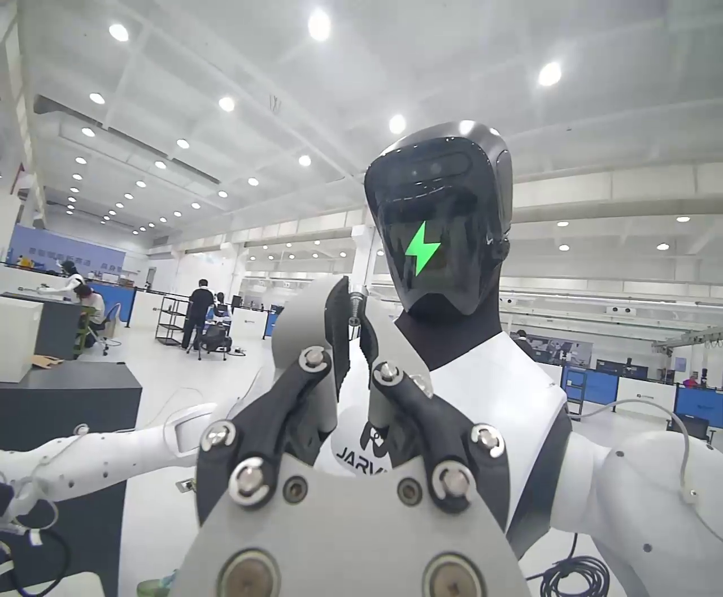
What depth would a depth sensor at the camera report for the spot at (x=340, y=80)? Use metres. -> around 4.00 metres
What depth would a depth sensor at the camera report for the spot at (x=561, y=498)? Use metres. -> around 0.23 metres
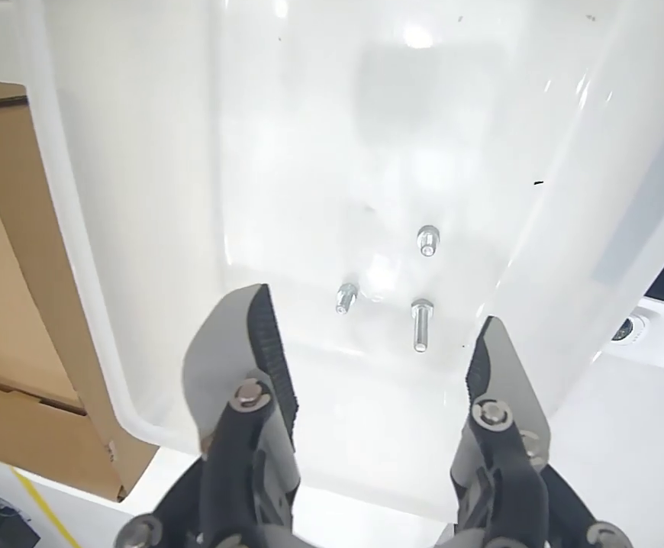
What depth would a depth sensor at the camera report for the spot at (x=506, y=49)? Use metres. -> around 0.16 metres
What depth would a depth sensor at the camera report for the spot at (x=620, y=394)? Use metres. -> around 0.93 metres
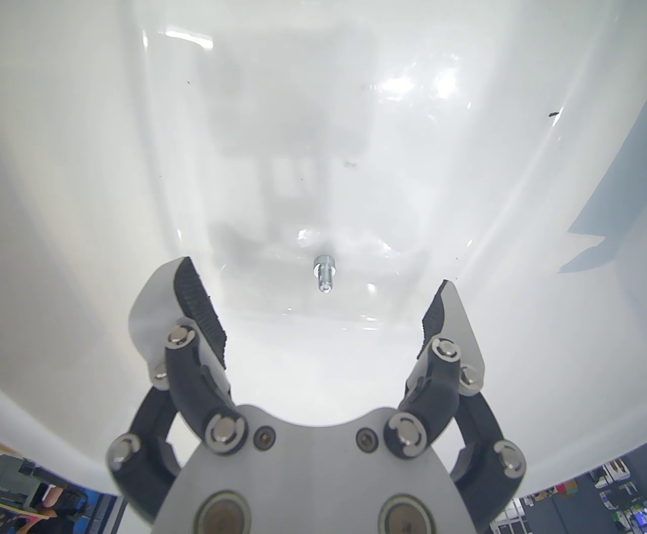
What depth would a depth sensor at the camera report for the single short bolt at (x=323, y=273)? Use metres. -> around 0.13 metres
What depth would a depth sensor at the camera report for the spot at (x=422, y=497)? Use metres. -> around 0.05 metres
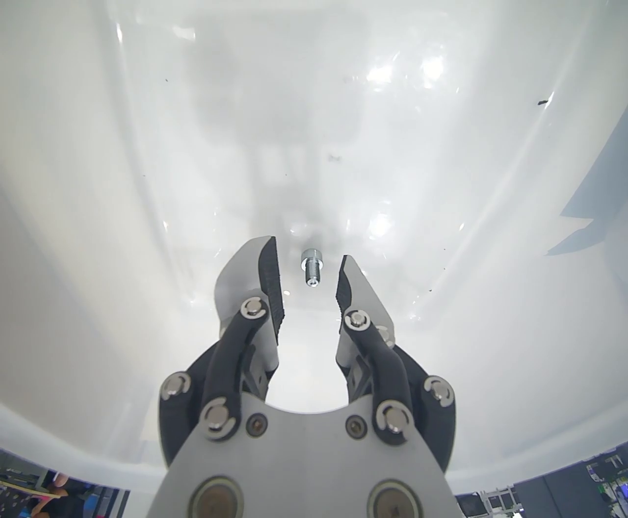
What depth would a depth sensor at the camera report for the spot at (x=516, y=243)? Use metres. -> around 0.13 metres
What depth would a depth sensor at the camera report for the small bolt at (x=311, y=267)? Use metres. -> around 0.13 metres
